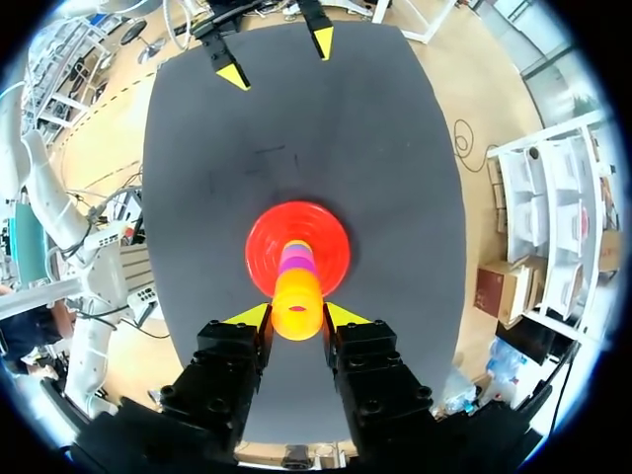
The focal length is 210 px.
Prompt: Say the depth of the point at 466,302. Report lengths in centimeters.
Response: Somewhere near 106.4 centimeters.

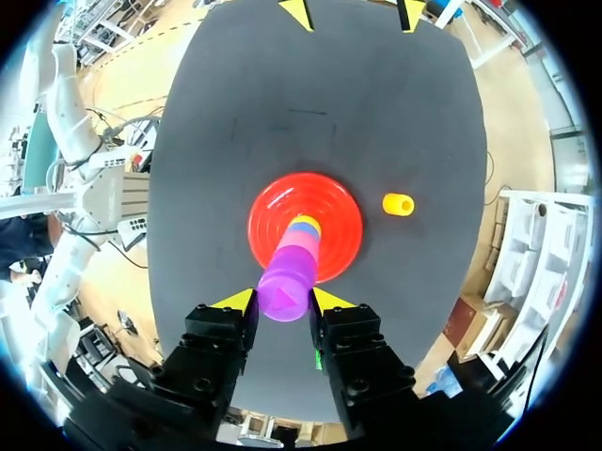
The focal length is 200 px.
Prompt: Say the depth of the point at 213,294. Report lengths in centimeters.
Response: Somewhere near 34.7 centimeters.

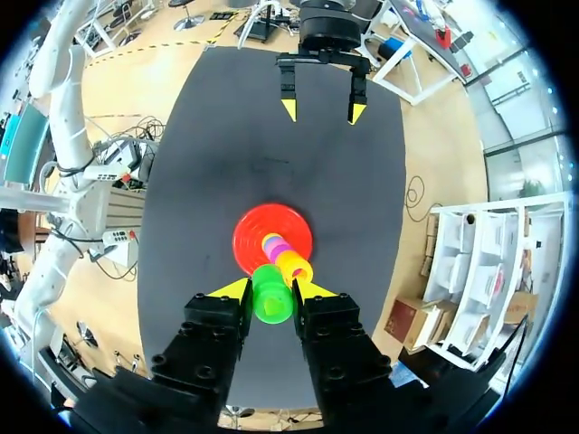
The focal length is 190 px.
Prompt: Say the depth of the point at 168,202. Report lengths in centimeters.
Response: Somewhere near 39.7 centimeters.

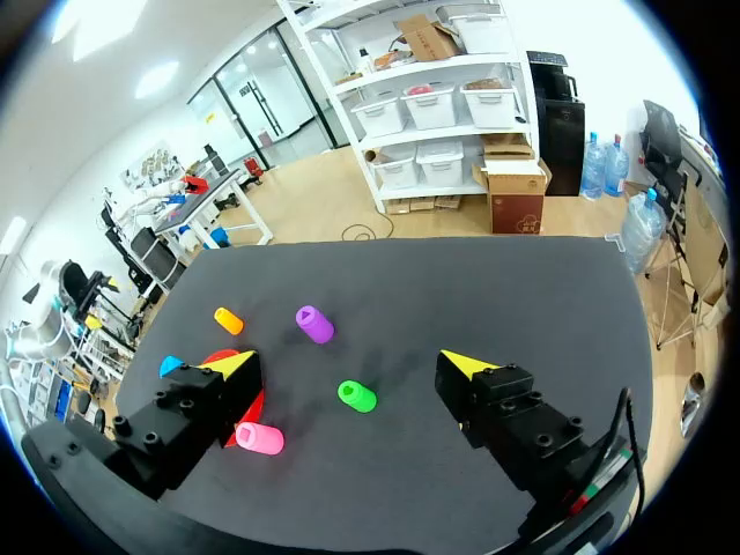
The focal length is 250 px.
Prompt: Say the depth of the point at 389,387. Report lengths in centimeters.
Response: Somewhere near 26.6 centimeters.

